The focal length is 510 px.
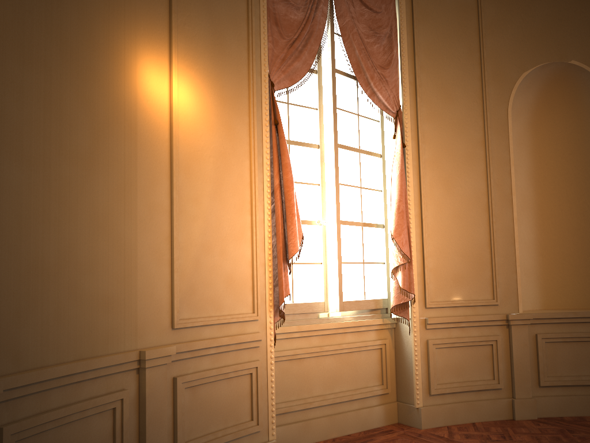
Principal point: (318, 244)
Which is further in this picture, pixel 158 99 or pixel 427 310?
pixel 427 310

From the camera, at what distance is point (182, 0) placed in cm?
306

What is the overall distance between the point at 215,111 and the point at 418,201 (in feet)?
6.28

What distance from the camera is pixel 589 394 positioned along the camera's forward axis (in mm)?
4414

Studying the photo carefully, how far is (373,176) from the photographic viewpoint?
4.41m

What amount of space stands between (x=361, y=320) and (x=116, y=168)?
7.76 feet

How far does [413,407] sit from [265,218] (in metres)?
2.02

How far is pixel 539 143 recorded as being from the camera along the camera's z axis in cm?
504

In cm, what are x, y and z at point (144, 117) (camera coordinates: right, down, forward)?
(-93, -68, 273)

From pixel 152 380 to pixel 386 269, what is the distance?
2.35 meters

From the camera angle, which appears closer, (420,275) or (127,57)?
(127,57)

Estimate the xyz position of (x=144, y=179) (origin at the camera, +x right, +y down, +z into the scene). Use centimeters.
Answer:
(-92, -35, 271)

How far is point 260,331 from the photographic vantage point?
11.1ft

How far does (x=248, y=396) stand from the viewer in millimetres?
3271

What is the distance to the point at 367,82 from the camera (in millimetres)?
4213

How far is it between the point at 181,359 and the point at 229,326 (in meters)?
0.41

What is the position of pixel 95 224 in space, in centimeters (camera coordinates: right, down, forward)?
(-105, -10, 240)

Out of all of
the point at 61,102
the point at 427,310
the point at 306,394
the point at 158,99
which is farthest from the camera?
the point at 427,310

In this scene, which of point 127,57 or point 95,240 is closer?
point 95,240

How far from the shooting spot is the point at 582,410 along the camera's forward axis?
4375 mm

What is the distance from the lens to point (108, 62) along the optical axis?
2.54 metres

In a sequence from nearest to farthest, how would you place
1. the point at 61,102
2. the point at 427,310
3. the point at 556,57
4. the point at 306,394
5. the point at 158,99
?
the point at 61,102 < the point at 158,99 < the point at 306,394 < the point at 427,310 < the point at 556,57

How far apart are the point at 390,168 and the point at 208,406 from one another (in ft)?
8.35
